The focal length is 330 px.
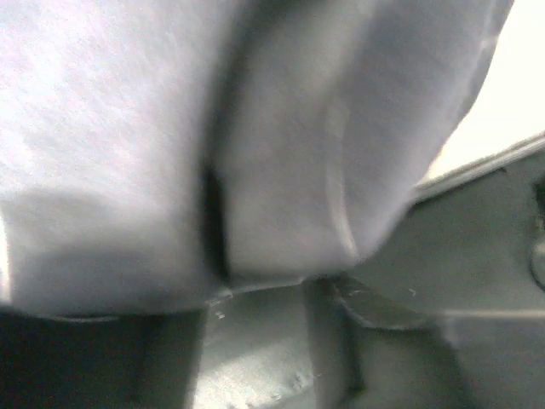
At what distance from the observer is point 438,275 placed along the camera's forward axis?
0.545 ft

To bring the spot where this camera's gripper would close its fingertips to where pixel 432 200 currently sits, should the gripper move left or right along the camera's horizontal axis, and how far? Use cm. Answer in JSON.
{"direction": "right", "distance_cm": 8.4}

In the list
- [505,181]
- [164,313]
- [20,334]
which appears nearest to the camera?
[20,334]

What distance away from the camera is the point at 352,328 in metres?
0.058

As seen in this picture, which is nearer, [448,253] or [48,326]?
[48,326]

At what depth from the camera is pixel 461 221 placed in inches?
6.38

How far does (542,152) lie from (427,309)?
0.093 metres

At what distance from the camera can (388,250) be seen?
0.164 m

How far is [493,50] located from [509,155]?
49 mm

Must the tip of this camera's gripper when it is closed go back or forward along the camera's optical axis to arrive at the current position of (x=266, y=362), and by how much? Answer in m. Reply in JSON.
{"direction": "forward", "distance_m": 0.024}

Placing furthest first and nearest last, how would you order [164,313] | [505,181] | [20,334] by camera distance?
[505,181] → [164,313] → [20,334]

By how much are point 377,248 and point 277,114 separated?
0.095m

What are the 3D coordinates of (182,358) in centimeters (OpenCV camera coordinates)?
(-2.5, 4.3, 9.3)

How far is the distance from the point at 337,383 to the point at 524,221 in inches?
5.88

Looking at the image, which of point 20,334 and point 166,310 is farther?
point 166,310

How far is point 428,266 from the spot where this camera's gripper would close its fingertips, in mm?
87

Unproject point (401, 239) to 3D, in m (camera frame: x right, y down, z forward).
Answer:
(0.064, 0.016, 0.163)

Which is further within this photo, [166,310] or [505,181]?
[505,181]

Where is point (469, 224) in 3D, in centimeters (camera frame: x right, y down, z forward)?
(9.7, 0.9, 16.2)

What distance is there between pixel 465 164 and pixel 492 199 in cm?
2.3

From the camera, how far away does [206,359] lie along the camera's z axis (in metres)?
0.173

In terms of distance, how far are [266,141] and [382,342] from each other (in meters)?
0.068

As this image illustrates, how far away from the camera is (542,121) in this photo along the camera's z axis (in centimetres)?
15.6

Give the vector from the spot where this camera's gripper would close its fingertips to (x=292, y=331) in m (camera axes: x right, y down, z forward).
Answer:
(0.017, 0.046, 0.021)

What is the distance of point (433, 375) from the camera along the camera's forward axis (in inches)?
1.32

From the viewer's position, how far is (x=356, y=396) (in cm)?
6.1

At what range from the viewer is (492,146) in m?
0.158
